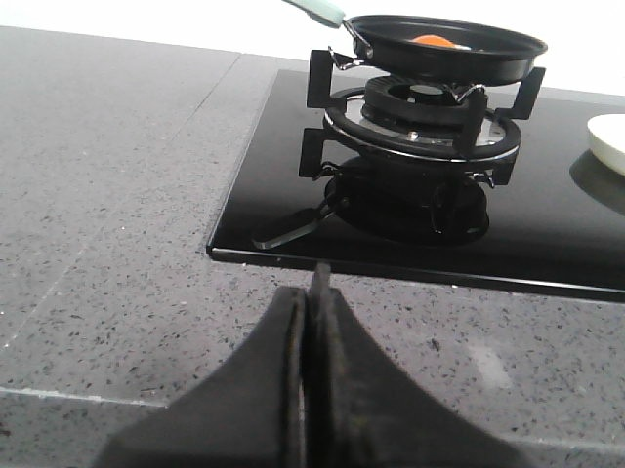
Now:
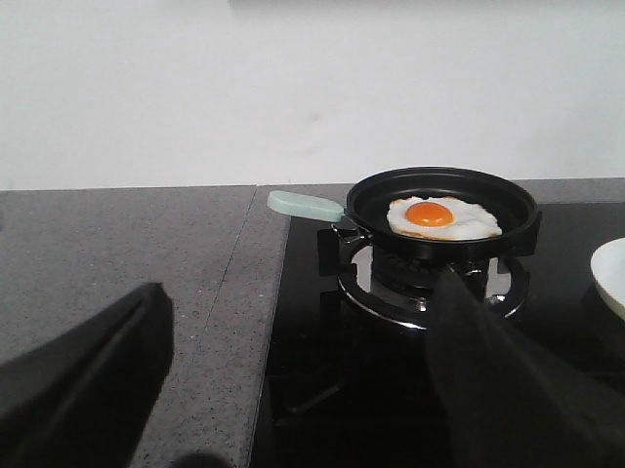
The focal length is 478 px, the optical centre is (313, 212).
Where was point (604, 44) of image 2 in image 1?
out of view
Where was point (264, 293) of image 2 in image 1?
[243, 120]
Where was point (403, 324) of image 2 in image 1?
[393, 151]
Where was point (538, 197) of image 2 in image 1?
hidden
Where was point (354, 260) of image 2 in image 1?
[343, 103]
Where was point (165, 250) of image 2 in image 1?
[137, 79]
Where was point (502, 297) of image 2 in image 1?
[493, 143]
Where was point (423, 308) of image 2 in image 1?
[414, 137]
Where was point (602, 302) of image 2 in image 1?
[594, 162]
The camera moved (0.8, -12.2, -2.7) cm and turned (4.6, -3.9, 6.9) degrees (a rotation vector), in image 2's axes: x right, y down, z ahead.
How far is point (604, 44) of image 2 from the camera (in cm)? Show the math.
In image 1: out of view, so can't triangulate
Estimated depth ≈ 63.7 cm
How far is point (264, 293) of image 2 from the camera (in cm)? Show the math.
In image 1: (243, 120)
Lens distortion: small
With the camera's turn undone = (243, 120) rotated by (-4.6, 3.9, -6.9) degrees = (268, 167)
Parallax in y = 167 - 293 = -126 px
Pixels from centre = 167 - 212 = -45 px
Depth = (focal length · move down - pixels from centre · move ahead) / parallax = (478 · (-12.2) - (-45) · (-2.7)) / (-126) = (-5831.6 - 121.5) / (-126) = -5953.1 / (-126) = 47.2 cm
